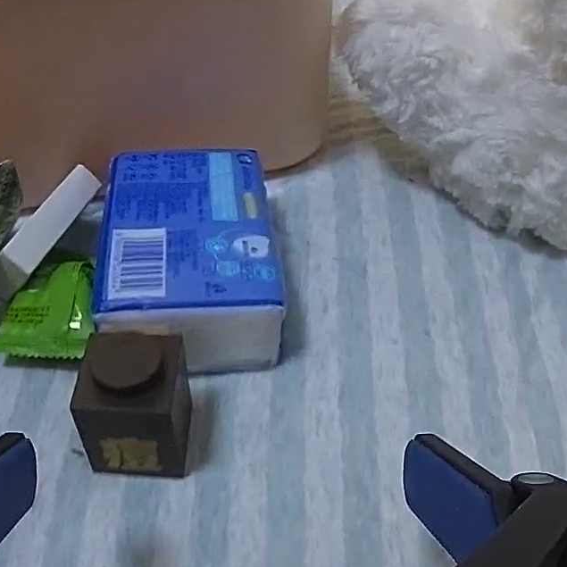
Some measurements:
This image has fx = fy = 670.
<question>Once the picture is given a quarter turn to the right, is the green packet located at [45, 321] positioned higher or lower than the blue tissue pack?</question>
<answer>Higher.</answer>
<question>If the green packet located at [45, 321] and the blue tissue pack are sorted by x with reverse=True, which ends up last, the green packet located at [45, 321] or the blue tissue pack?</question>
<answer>The green packet.</answer>
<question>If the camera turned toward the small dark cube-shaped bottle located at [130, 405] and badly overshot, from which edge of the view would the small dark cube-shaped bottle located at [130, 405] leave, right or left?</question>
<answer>Right.</answer>
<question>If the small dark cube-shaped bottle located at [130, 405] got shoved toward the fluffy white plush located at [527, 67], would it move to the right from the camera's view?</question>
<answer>Yes.</answer>
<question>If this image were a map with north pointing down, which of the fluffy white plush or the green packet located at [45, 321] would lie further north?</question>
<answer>The green packet.</answer>
